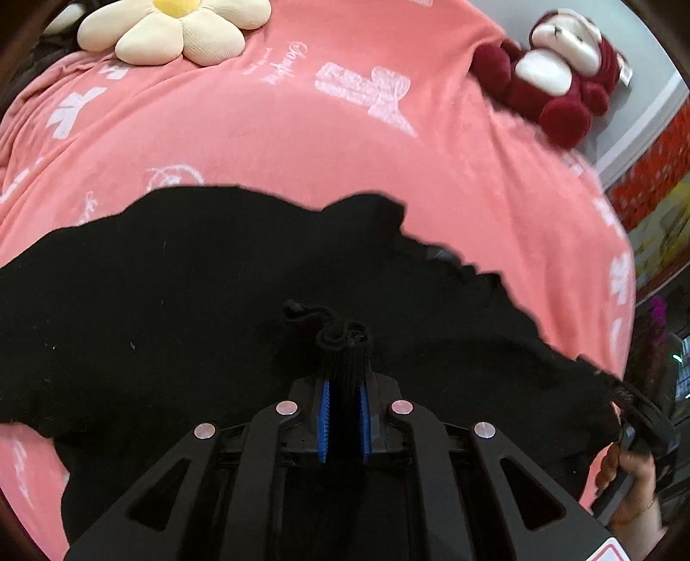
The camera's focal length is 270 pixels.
Prompt: Which is farther away in this picture, the surface at (439, 253) or the black garment at (194, 294)?
Response: The surface at (439, 253)

Prompt: How far away does the pink bedspread at (301, 143) sit from the point where this was shot? Answer in millimetres.
Response: 231 millimetres

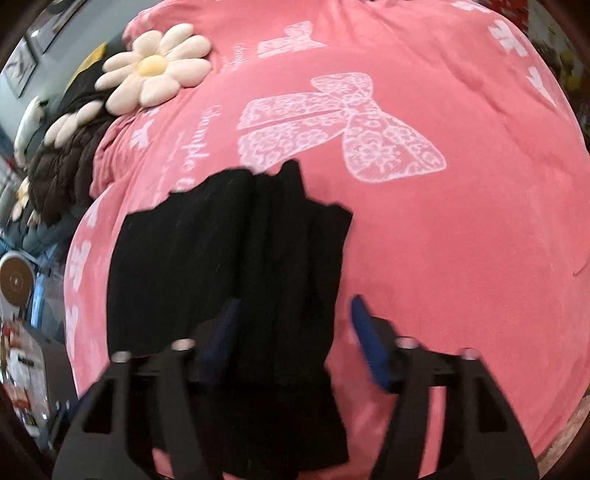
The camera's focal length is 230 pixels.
Prompt: Which is farther away in this picture, the blanket at (442, 240) or the surface at (202, 99)?
Response: The surface at (202, 99)

Prompt: How far away does the surface at (386, 166) sit from the point where this was shot? Answer in millimetres.
Response: 192 millimetres

